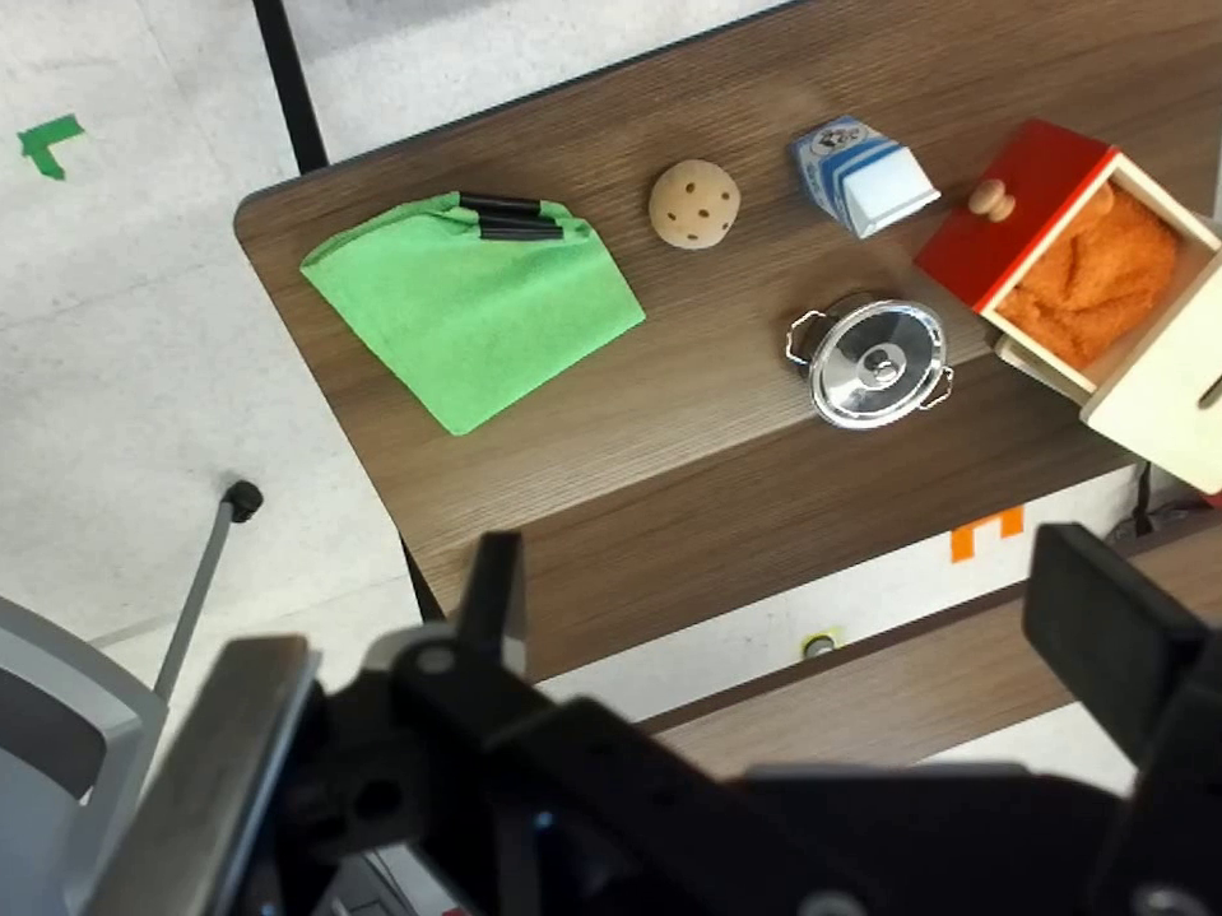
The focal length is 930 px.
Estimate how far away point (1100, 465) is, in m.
0.76
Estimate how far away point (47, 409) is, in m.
1.29
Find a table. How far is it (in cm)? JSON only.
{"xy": [712, 343], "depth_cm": 62.9}
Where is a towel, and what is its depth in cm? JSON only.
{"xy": [470, 305], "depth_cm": 57.4}
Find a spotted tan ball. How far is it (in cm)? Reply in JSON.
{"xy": [695, 204], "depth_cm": 50.9}
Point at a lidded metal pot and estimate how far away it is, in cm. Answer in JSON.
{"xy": [877, 366], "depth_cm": 62.5}
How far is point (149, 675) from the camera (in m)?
1.58
